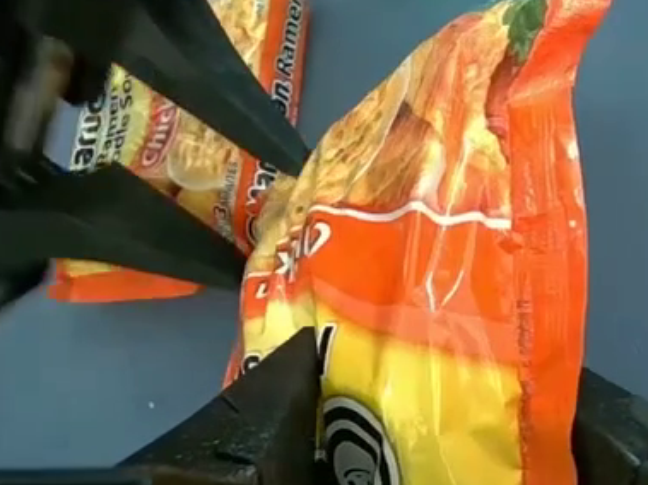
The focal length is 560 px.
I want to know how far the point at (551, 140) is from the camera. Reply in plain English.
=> It's roughly 79 millimeters from the lens.
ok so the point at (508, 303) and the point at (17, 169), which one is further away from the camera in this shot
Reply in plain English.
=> Farther: the point at (17, 169)
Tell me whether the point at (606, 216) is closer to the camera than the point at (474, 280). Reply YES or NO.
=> NO
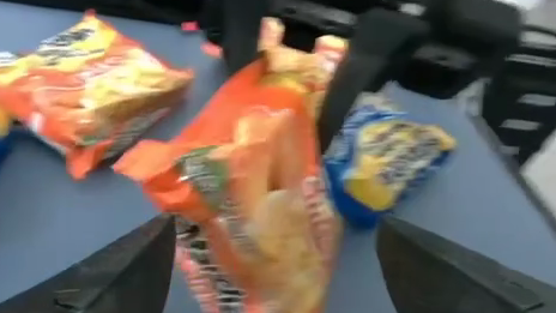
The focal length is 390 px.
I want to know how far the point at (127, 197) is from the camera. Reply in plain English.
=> It's roughly 232 millimeters from the lens.
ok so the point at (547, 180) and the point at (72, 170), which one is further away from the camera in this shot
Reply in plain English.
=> Farther: the point at (547, 180)
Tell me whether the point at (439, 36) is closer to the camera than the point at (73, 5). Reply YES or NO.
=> YES
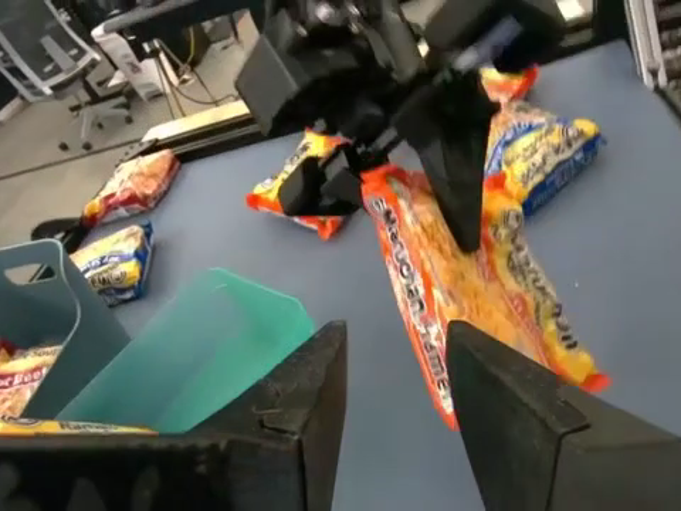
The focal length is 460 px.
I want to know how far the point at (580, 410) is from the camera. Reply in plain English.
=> It's roughly 62 millimeters from the lens.
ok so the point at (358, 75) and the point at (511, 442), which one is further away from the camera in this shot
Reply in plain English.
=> Farther: the point at (358, 75)
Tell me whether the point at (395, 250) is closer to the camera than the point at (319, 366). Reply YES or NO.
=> NO
